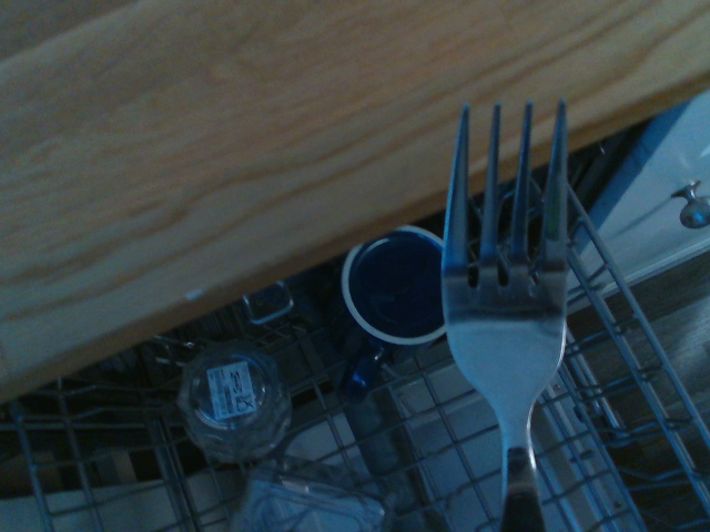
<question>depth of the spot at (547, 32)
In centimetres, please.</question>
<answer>29.2 centimetres</answer>
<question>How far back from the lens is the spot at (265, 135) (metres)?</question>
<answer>0.297 metres</answer>
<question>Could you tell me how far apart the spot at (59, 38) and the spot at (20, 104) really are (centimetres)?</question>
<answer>3.6 centimetres</answer>
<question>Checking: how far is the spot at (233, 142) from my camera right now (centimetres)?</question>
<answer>29.8 centimetres</answer>
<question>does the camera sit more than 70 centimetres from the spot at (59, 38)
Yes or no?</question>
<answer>no</answer>
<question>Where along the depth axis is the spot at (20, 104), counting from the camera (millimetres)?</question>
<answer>315 millimetres</answer>
